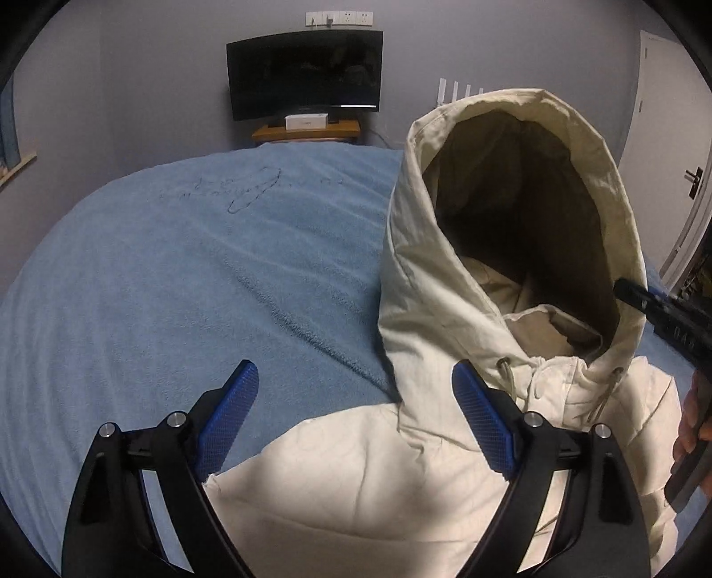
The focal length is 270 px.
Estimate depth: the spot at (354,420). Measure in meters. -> 0.194 m
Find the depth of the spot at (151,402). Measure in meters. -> 0.197 m
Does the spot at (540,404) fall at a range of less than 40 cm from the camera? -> yes
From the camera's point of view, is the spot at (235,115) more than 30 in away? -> yes
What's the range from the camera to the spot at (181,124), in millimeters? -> 1135 mm
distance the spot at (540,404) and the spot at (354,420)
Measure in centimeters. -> 15.4 cm
